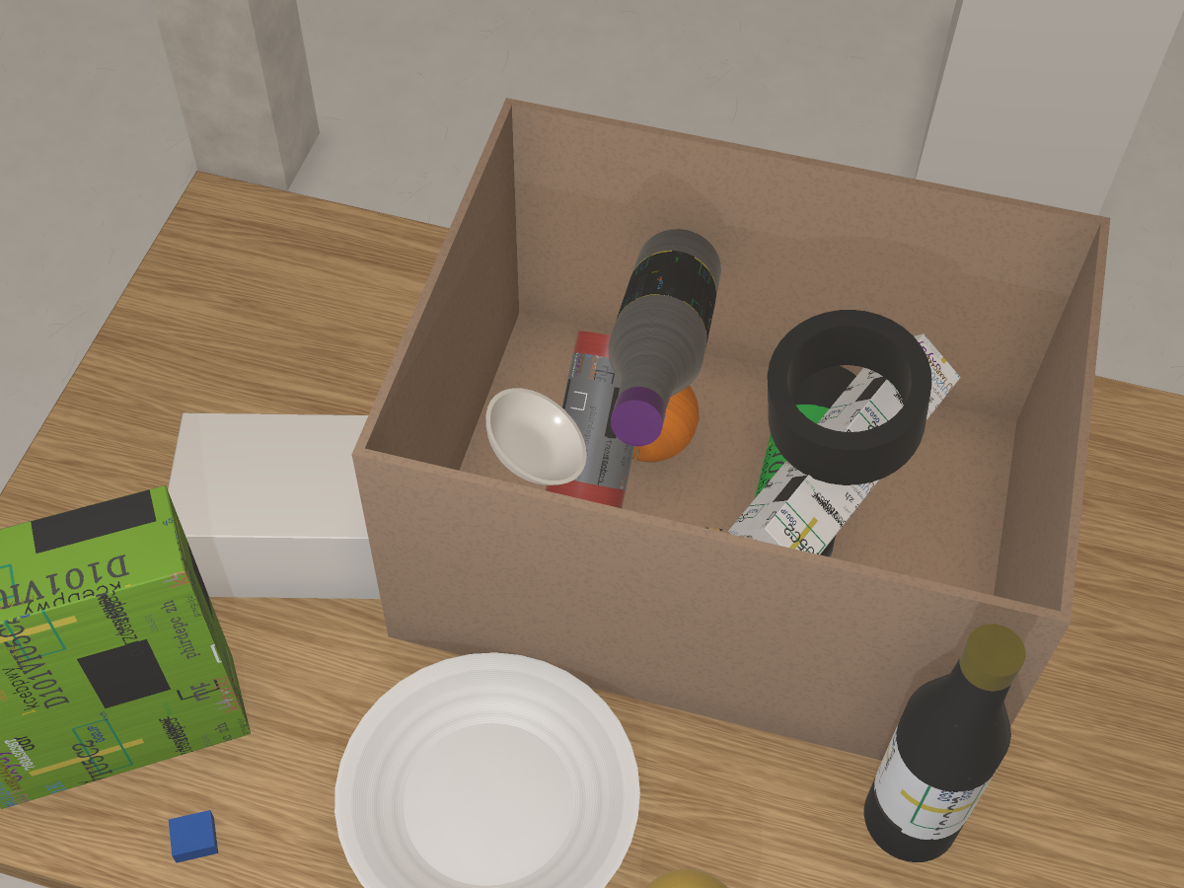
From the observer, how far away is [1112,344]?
2.189 meters

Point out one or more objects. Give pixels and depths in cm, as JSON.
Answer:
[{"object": "plate", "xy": [487, 780], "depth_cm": 97.7}, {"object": "bowl", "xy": [535, 437], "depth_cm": 101.9}]

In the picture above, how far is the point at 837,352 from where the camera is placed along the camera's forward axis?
99.3cm

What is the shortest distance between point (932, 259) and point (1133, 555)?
0.260 metres

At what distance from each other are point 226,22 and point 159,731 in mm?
1372

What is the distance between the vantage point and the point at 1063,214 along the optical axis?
3.186 ft

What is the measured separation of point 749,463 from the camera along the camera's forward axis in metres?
1.121

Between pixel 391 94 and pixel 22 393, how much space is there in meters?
0.761

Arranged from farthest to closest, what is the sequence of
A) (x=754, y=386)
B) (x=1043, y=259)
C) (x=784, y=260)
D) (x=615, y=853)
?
(x=754, y=386) → (x=784, y=260) → (x=1043, y=259) → (x=615, y=853)

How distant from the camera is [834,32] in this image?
100.84 inches

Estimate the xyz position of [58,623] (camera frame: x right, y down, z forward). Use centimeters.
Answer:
(-28.6, 9.6, 82.0)

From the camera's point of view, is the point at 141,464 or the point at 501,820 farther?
the point at 141,464

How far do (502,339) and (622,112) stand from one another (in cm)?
136.4

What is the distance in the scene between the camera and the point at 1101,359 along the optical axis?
2.173m

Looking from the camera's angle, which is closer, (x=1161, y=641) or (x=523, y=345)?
(x=1161, y=641)

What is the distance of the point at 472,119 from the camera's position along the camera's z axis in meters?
2.428

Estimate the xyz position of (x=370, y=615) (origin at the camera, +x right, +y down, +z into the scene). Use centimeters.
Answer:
(-15.2, 11.7, 104.8)

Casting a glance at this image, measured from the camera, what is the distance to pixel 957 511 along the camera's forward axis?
1100 millimetres
